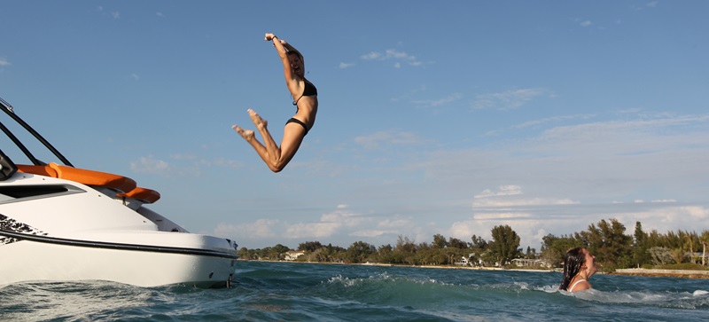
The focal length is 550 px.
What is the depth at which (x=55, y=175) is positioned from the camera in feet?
30.8

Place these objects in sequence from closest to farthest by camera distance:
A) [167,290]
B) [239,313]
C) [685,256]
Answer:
[239,313] → [167,290] → [685,256]

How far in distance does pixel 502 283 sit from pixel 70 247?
10.4m

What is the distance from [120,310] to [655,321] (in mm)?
6701

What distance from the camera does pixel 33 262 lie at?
880cm

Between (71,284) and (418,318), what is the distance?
5689 mm

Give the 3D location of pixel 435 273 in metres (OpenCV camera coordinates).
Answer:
(3.27, 4.53, 21.98)

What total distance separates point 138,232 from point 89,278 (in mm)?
1031

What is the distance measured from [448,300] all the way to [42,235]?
6630mm

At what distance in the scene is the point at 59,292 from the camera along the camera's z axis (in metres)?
7.95

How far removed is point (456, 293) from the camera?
9.50m

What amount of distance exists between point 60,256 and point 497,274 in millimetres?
18890

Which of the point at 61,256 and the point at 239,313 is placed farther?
the point at 61,256

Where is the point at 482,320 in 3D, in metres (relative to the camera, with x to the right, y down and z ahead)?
(1.57, 1.96, 6.71)

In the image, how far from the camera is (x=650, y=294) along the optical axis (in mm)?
11656

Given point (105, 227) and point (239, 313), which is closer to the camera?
point (239, 313)

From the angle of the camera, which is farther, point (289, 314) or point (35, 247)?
point (35, 247)

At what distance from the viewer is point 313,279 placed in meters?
14.0

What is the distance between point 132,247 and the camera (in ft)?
29.7

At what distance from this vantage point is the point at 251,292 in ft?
29.8

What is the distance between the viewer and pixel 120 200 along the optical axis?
1008 cm

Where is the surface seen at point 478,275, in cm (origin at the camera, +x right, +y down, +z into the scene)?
(476, 441, 2103)

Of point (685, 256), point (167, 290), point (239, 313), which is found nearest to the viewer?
point (239, 313)
